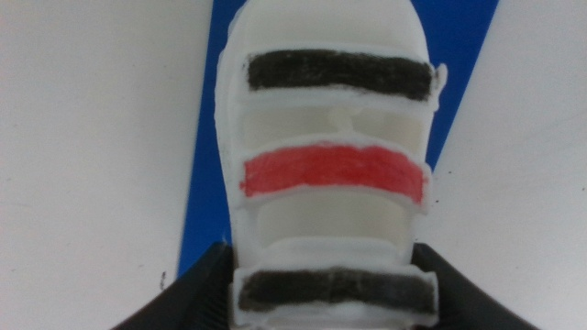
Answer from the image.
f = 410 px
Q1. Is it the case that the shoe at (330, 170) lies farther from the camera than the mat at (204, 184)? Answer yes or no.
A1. no

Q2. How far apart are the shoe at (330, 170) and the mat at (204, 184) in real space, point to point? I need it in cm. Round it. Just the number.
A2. 11

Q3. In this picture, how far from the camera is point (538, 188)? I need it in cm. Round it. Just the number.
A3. 16

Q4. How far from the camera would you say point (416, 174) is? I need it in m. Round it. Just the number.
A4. 0.16

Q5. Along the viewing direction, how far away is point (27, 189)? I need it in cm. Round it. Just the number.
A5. 19

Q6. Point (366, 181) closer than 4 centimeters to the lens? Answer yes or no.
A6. no

